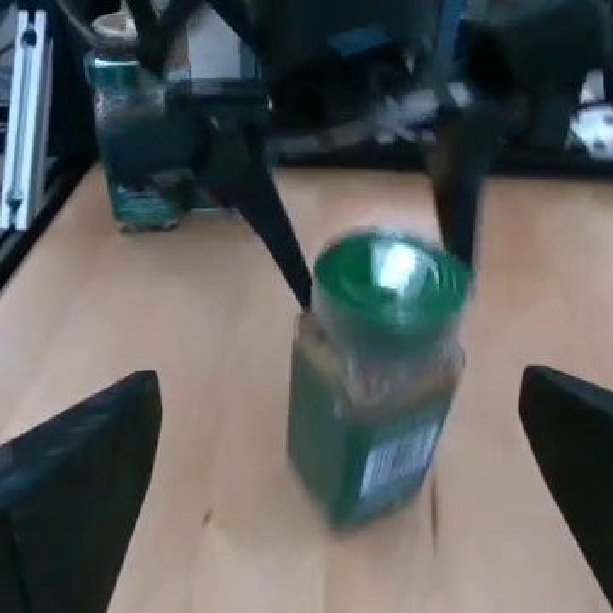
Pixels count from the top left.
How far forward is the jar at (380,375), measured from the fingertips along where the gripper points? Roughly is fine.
~2 inches
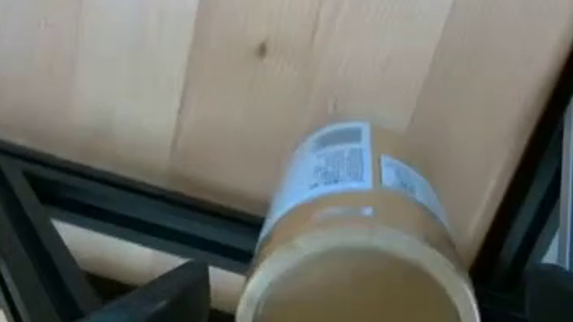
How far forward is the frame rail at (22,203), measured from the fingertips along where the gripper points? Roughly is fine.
~3 inches
